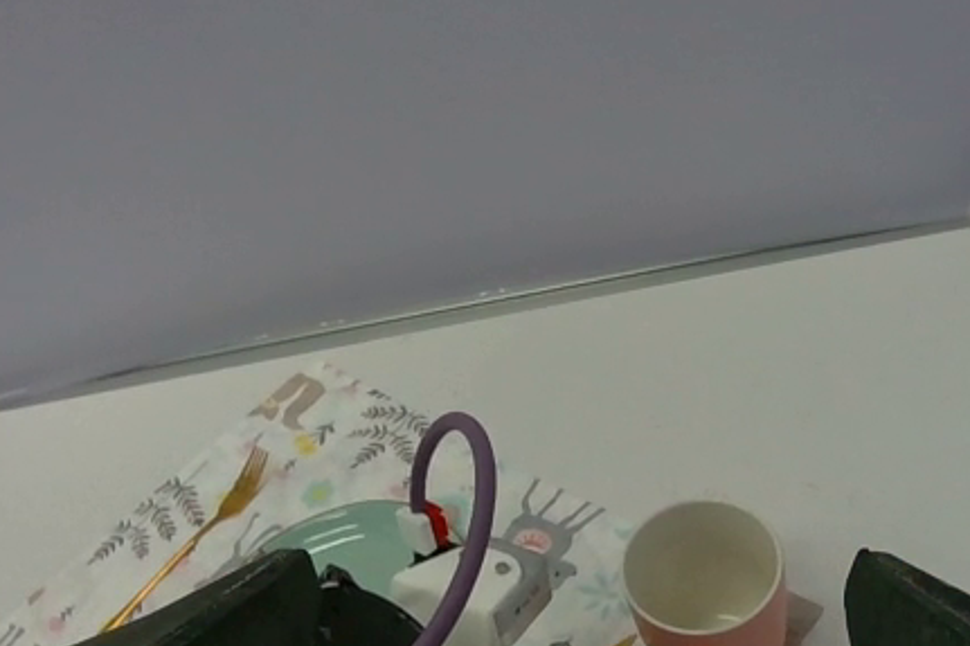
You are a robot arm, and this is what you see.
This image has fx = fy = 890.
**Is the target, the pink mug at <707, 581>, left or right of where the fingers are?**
right

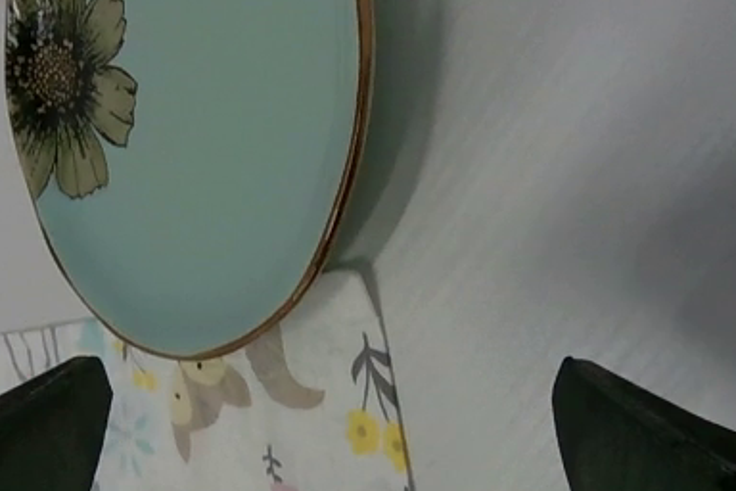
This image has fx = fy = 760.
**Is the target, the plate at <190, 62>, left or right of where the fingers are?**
left

